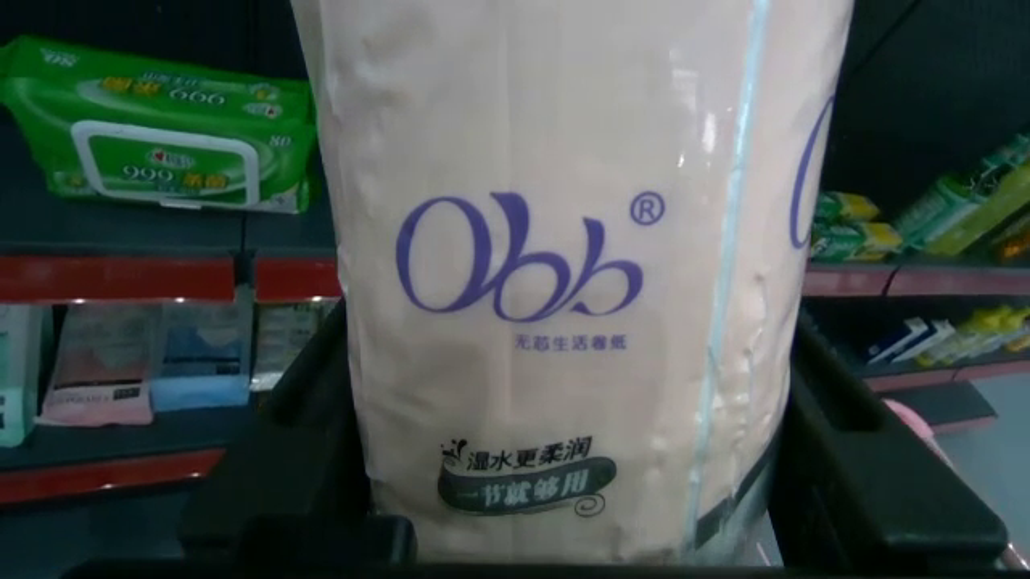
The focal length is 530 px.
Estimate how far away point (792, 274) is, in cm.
7.3
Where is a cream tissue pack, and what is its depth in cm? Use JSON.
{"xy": [573, 142], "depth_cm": 5.9}
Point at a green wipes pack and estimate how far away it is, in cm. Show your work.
Position in the image: (155, 131)
Edge pixels: (146, 201), (161, 61)
Size in pixels = √((161 - 146)² + (201 - 61)²) = 141 px
True size ≈ 10.4 cm
Distance from the camera = focal length · true size / size in pixels = 530 · 10.4 / 141 = 39.1 cm
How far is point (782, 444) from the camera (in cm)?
8.5
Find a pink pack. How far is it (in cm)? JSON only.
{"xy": [98, 393], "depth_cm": 67.1}
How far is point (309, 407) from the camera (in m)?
0.082
